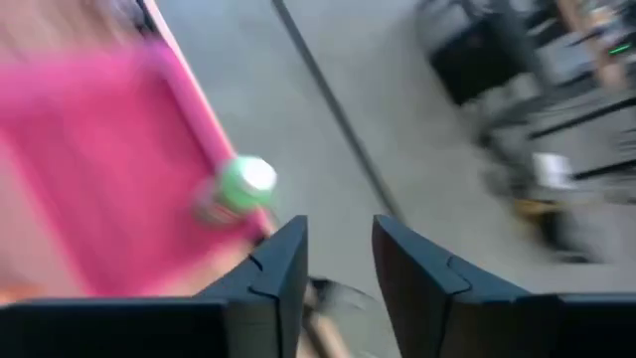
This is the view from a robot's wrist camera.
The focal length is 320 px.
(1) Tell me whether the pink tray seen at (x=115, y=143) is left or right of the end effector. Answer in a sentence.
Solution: To grasp the pink tray, the jaws have to slide left.
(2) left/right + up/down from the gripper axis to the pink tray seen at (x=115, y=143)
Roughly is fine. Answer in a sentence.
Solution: Aligning the claw with the pink tray seen at (x=115, y=143) in the gripper's own frame takes 0.25 m to the left and 0.04 m down.
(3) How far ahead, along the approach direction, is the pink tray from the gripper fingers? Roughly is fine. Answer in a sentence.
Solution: The remaining forward travel before the fingers are even with the pink tray is 0.28 m.
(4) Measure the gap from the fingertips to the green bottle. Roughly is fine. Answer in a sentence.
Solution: The distance separating the green bottle from the fingertips is 0.21 m.
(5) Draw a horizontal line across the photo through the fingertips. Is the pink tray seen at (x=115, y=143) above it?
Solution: Yes.
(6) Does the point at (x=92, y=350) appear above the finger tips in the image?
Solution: No.
